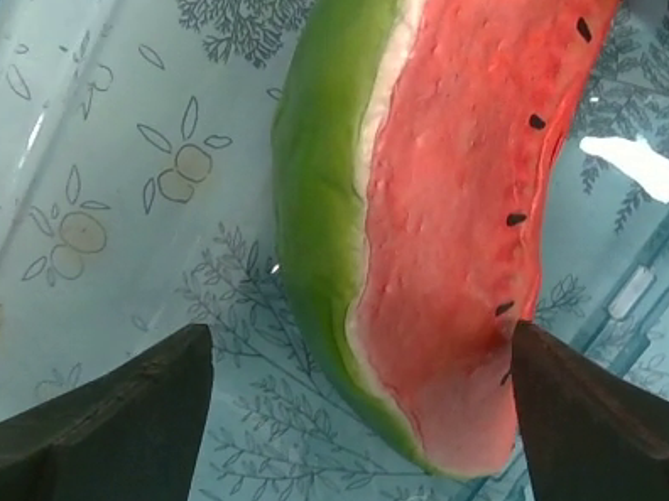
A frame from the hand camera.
closer to camera: the surface at (x=326, y=449) or the surface at (x=462, y=290)? The surface at (x=462, y=290) is nearer.
What distance is the surface at (x=291, y=275) from the camera at? Roughly 125 millimetres.
i need the depth for the surface at (x=164, y=464) It's roughly 117 millimetres from the lens.
Are the camera and the surface at (x=156, y=282) separated by more than 320 millimetres? Answer yes or no. no
